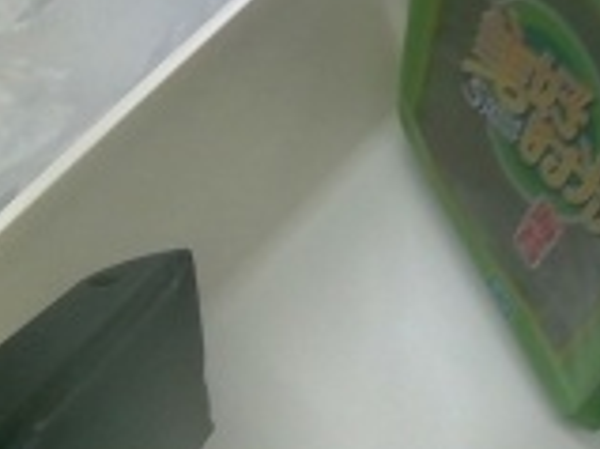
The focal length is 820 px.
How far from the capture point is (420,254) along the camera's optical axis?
250mm

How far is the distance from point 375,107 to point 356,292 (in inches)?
2.29

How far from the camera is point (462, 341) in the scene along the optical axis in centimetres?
23.6

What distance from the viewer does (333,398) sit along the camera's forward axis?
0.243 metres

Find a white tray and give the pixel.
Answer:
(66, 250)

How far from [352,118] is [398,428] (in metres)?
0.094

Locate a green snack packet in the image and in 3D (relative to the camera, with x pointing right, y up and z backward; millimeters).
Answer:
(590,137), at (53, 16, -144)

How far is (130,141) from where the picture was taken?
0.209 m

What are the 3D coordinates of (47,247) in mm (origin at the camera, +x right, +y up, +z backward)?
(-58, -6, -214)

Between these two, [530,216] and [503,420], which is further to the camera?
[503,420]

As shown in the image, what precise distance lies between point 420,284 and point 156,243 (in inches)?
2.98

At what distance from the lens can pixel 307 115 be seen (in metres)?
0.243

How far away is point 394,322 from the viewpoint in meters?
0.245

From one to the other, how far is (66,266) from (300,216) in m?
0.074

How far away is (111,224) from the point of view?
0.222 m

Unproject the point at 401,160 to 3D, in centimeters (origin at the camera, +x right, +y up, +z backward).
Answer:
(3.3, 2.1, -26.5)

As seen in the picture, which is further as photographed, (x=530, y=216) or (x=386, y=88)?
(x=386, y=88)

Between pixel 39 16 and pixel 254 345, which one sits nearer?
pixel 39 16

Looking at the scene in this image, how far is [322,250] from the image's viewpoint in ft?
0.858
